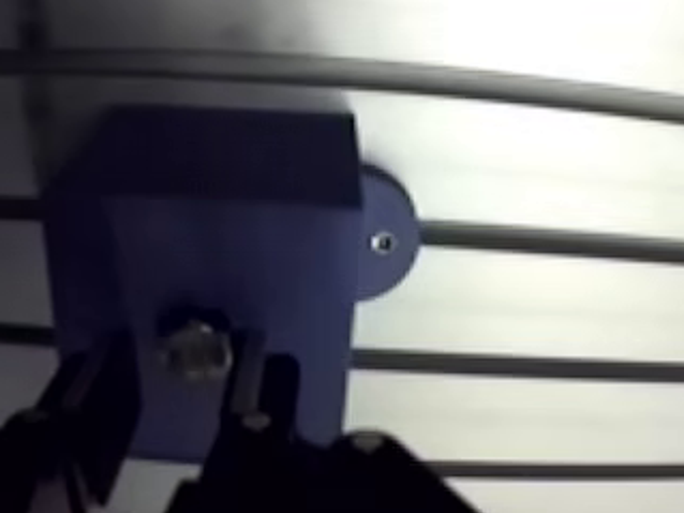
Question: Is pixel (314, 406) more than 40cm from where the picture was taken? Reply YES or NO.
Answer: NO

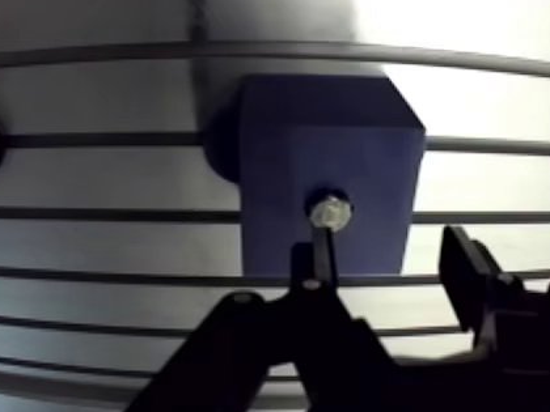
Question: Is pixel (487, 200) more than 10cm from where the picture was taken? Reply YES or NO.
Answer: YES

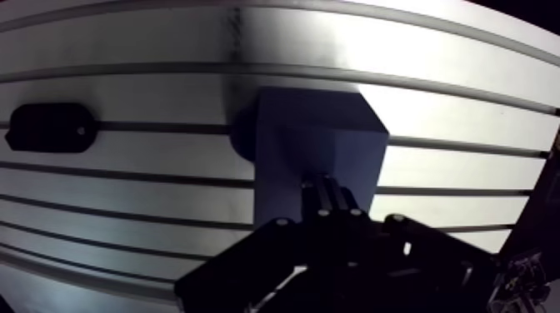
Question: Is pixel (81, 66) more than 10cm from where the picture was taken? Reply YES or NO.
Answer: YES

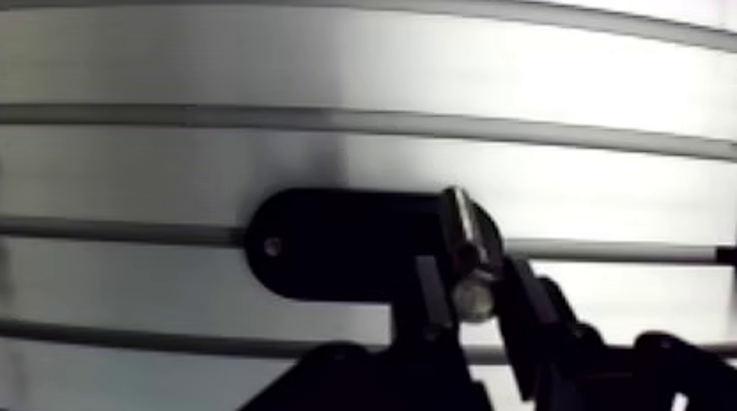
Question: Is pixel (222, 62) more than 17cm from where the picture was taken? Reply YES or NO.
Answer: YES

